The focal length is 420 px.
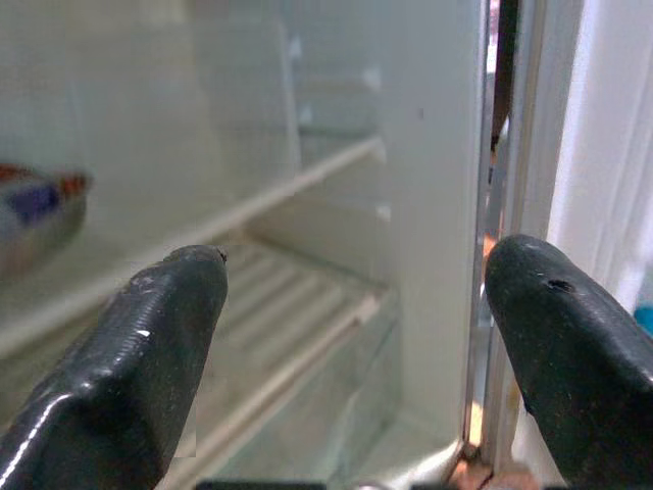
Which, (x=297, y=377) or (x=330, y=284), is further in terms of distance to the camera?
(x=330, y=284)

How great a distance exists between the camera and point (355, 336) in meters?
0.434

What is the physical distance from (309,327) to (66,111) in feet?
1.032

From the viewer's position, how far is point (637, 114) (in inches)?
9.14

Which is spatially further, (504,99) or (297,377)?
(297,377)

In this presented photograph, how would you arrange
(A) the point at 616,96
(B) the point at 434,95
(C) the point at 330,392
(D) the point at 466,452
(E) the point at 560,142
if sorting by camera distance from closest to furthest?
1. (A) the point at 616,96
2. (E) the point at 560,142
3. (B) the point at 434,95
4. (C) the point at 330,392
5. (D) the point at 466,452

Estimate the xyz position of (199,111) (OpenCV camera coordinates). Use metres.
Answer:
(-0.159, -0.163, 0.502)

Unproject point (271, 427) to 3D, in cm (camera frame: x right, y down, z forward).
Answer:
(-5.2, 16.5, 37.3)

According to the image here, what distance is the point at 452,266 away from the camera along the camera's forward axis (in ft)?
1.348

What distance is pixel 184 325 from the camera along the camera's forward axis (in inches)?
2.96

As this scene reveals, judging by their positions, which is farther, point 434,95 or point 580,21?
point 434,95

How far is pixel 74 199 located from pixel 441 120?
282 millimetres

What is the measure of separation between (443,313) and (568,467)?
0.387 meters

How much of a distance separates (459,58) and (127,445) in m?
0.331

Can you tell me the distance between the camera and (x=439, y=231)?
39.9 centimetres

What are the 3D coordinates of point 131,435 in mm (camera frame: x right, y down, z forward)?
(-30, 28, 61)

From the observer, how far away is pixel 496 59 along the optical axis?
11.72 inches

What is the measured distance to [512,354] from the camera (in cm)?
8.9

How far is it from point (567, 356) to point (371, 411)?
1.665 feet

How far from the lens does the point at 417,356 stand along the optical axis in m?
0.504

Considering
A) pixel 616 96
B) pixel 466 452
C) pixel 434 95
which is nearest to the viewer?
pixel 616 96

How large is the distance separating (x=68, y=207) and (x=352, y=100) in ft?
0.823

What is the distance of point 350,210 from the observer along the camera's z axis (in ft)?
1.492
